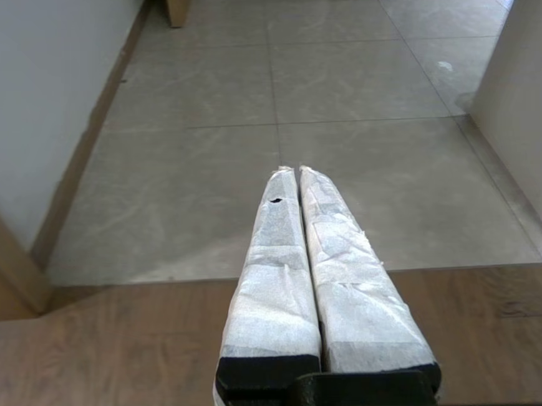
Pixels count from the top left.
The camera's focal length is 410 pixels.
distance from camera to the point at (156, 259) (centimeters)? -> Estimated at 100.3 centimeters.
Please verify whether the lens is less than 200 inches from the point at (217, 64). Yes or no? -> Yes
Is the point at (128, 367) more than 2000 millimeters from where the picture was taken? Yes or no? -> No
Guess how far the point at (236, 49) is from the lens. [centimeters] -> The camera is 179.9 centimeters from the point at (236, 49).
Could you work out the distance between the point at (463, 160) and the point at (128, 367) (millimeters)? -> That's roughly 1088 millimeters.
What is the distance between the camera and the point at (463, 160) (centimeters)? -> Somewhere near 126.1 centimeters.
